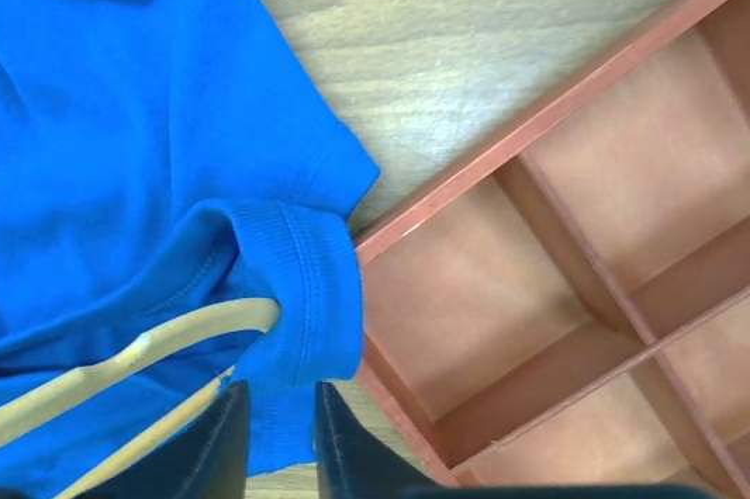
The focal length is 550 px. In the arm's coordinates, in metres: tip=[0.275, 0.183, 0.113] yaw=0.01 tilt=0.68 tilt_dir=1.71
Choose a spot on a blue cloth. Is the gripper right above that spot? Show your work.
Blue cloth: pixel (89, 162)
Going straight down, the gripper lands at: (294, 365)
Gap right in the picture ≈ -0.092 m
Gap up in the picture ≈ 0.071 m
Picture right, in the arm's axes = (cos(yaw), sin(yaw)) = (cos(0.01), sin(0.01)) = (1.000, 0.010)
Picture up, in the arm's axes = (-sin(yaw), cos(yaw)) = (-0.010, 1.000)
Move = gap right × picture right + gap up × picture up = -0.092 × (1.000, 0.010) + 0.071 × (-0.010, 1.000) = (-0.093, 0.070) m
New position = tip + move = (0.275, 0.183) + (-0.093, 0.070) = (0.182, 0.253) m
Length of the move = √((-0.093)² + 0.070²) = 0.116 m
Lined up (within 0.02 m)? 0.116 ≥ 0.02, so no
